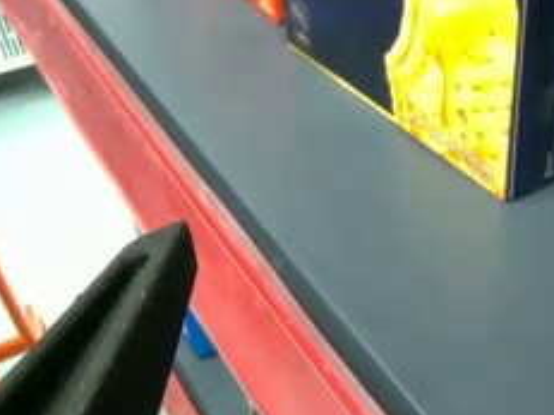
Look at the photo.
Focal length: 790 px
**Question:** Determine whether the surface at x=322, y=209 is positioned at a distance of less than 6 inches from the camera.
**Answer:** no

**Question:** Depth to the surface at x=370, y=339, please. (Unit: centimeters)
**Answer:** 27.3 centimeters

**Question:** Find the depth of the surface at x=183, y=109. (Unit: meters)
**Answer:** 0.397 meters

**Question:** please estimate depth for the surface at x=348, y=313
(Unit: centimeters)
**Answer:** 28.3 centimeters

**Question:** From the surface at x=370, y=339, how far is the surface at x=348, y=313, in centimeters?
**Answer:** 1.5 centimeters

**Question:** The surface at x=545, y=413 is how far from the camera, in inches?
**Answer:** 9.3 inches

